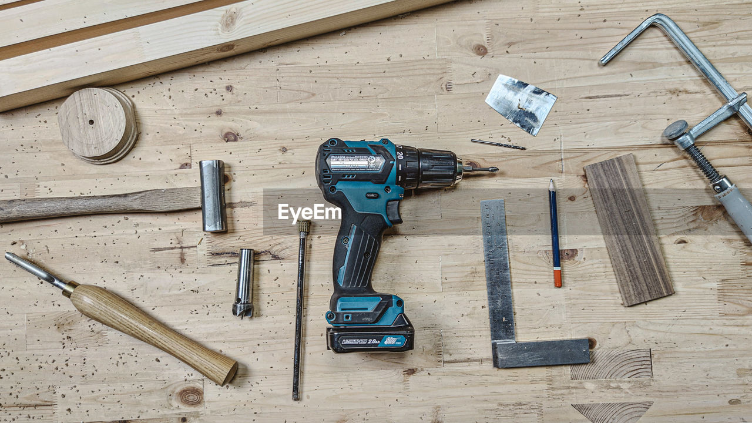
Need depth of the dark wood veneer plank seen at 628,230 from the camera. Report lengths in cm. 47.9 cm.
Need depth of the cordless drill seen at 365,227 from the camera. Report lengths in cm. 44.4 cm.
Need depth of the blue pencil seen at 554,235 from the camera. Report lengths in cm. 48.0 cm.
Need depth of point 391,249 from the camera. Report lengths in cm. 48.7 cm.
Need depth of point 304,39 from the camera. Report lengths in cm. 50.3 cm.
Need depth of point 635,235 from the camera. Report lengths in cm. 47.8 cm.
